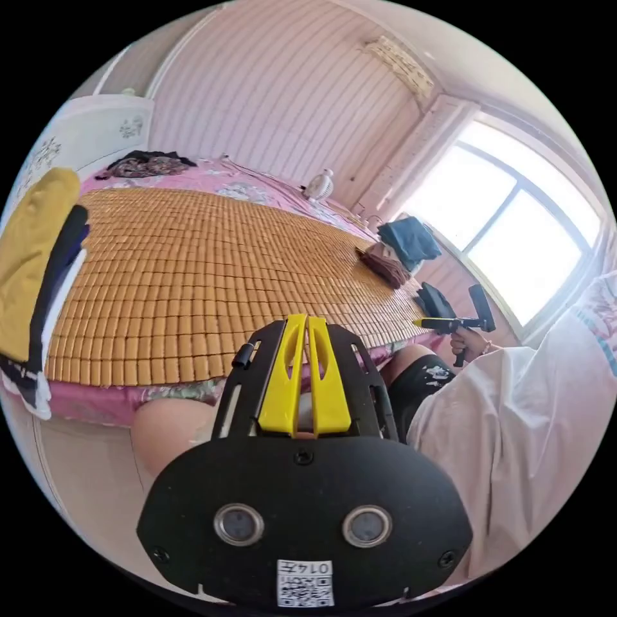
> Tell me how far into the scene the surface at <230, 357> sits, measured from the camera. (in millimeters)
287mm, roughly.
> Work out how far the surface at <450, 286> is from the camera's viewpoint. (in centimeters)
About 142.8cm from the camera.
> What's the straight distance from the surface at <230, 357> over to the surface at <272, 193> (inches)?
Close to 45.8in.
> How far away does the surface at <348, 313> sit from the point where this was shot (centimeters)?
It's 53.5cm away.
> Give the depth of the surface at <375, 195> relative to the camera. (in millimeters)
Looks like 1915mm.
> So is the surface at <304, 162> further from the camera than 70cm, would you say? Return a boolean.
true
